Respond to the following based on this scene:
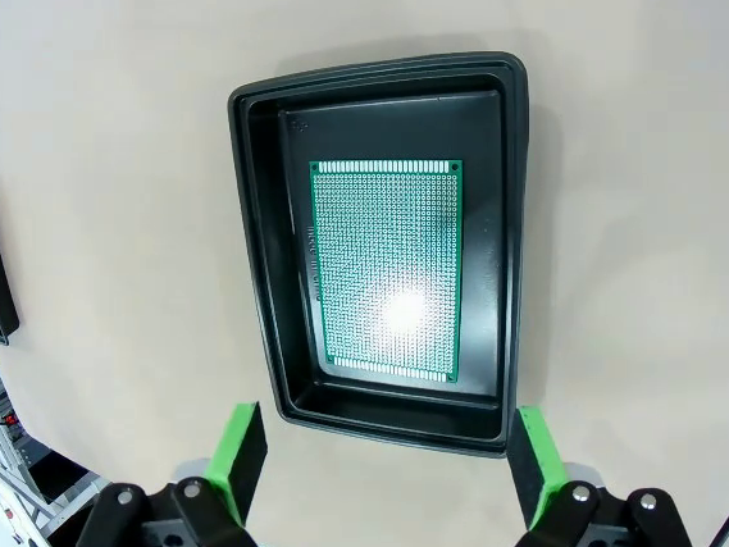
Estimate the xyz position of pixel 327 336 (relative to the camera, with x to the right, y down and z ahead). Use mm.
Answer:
(-22, 37, 267)

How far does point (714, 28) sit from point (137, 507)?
10.65 inches

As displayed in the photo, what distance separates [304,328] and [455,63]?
0.560ft

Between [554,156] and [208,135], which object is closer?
[554,156]

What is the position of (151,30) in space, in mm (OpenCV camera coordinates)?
(-140, -160, 249)

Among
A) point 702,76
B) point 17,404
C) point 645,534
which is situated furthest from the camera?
point 17,404

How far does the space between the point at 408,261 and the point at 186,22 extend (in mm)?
199

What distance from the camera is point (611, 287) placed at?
0.199 metres

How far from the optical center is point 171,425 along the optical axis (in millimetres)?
366

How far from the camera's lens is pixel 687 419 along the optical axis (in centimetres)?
20.1

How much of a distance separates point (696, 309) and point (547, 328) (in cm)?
7.9

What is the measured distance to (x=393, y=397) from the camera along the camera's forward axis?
260 millimetres

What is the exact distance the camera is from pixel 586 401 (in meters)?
0.221

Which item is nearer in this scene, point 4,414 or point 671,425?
point 671,425

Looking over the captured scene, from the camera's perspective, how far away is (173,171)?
0.903ft

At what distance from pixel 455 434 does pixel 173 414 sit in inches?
9.92

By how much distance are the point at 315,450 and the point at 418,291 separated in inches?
5.82

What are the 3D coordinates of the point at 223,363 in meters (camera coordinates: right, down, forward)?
(-0.100, 0.063, 0.311)

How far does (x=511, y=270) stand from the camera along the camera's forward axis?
0.187m

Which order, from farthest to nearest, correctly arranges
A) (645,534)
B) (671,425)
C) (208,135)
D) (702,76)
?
(208,135) > (671,425) > (702,76) > (645,534)

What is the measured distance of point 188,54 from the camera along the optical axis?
0.802 ft

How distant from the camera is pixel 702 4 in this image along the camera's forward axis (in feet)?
0.458
